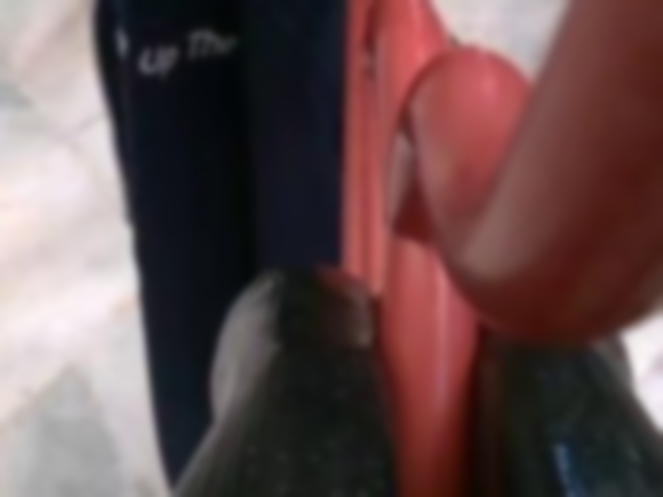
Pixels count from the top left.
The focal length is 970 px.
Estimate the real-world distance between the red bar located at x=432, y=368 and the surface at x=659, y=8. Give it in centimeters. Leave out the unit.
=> 4
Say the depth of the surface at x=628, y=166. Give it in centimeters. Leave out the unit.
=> 9
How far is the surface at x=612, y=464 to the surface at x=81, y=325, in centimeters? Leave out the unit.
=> 91
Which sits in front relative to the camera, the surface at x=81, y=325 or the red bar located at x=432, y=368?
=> red bar located at x=432, y=368
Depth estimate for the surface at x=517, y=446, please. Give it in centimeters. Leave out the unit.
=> 7
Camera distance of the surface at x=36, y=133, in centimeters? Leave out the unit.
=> 102
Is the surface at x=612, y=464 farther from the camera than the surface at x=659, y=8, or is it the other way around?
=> surface at x=659, y=8
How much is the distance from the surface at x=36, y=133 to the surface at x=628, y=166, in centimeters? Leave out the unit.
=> 100
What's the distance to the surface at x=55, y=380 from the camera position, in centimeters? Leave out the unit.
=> 92
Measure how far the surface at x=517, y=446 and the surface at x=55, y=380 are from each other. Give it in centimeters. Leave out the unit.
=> 90
